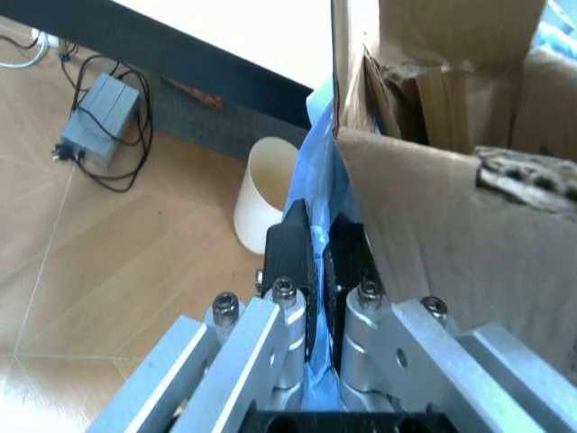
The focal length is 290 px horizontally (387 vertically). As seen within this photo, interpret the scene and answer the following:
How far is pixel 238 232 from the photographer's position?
3.282 ft

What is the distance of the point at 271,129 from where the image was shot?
116.0 centimetres

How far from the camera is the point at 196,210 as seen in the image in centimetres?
100.0

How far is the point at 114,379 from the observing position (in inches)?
28.29

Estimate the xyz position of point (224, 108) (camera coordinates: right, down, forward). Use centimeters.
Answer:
(-22.9, -30.3, 107.9)

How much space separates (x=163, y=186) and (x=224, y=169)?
23.3 cm

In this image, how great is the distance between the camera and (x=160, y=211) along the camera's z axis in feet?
3.098

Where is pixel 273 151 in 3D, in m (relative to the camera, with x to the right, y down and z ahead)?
(-0.041, -0.167, 0.969)

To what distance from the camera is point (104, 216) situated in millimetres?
864

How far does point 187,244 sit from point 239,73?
2.620 feet

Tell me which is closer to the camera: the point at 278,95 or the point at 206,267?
the point at 278,95

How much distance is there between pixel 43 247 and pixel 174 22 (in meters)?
0.831

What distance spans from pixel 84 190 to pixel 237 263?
488 millimetres

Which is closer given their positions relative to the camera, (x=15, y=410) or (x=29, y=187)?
(x=15, y=410)

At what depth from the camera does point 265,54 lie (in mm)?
203

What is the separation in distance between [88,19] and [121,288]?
75.0cm

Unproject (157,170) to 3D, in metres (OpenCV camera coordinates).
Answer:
(-0.440, -0.124, 0.996)

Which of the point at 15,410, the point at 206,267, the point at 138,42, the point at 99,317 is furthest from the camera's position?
the point at 206,267

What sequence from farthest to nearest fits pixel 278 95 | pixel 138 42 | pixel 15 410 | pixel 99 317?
pixel 99 317 > pixel 15 410 > pixel 278 95 > pixel 138 42

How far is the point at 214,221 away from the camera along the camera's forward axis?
101.2 centimetres

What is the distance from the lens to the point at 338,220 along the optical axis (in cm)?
11.7

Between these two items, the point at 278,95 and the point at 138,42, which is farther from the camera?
the point at 278,95

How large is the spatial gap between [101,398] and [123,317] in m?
0.151
